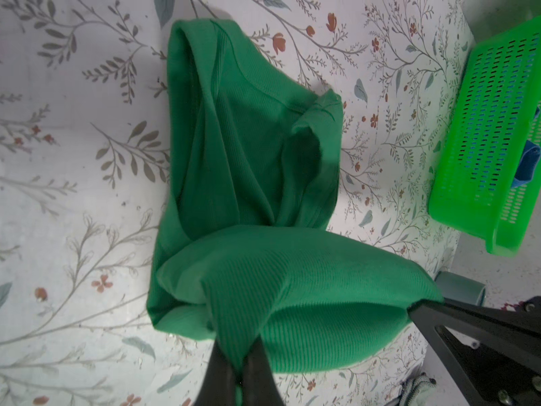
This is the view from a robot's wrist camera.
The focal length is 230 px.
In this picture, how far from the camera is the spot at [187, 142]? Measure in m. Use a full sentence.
The spot at [187, 142] is at a depth of 0.159 metres.

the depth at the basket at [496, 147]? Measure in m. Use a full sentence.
The basket at [496, 147] appears at a camera distance of 0.398 metres.

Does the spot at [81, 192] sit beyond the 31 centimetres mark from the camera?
No

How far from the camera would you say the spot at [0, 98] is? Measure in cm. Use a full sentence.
The distance from the camera to the spot at [0, 98] is 9.9 centimetres.

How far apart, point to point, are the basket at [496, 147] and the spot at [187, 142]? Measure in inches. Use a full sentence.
A straight line from the basket at [496, 147] to the spot at [187, 142] would be 18.4 inches long.

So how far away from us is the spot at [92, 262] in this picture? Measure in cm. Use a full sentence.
In this image, the depth of the spot at [92, 262] is roughly 13.8 centimetres.

